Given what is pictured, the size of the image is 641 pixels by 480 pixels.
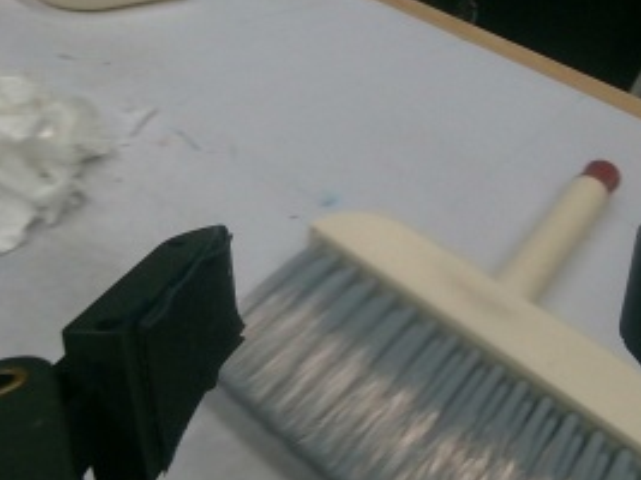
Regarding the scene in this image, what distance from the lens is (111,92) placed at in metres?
0.319

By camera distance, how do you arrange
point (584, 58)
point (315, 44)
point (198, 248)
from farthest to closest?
1. point (584, 58)
2. point (315, 44)
3. point (198, 248)

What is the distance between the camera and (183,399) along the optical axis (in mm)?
79

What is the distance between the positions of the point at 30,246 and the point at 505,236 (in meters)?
0.213

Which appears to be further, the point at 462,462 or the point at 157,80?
the point at 157,80

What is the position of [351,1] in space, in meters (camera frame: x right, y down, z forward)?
(0.030, -0.223, 0.485)

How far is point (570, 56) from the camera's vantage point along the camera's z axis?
1577 millimetres

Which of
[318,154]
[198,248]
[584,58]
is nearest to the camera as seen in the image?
[198,248]

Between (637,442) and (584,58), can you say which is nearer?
(637,442)

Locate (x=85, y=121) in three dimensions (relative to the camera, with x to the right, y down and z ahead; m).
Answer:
(-0.112, -0.057, 0.267)

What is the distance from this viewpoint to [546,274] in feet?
0.788

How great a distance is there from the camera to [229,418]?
17.6 cm

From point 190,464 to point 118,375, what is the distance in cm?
11.1

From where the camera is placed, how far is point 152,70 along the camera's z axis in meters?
0.342

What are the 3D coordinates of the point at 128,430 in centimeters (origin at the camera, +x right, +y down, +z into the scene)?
(-2.4, 2.4, 6.9)

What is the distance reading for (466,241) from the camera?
0.834 ft

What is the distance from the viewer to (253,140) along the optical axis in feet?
0.977

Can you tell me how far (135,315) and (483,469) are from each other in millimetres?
136

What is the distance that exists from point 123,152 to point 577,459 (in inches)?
9.60

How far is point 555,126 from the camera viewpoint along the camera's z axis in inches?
13.96

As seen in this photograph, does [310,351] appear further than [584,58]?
No

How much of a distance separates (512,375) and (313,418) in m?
0.075

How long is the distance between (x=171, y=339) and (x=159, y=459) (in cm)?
1.6
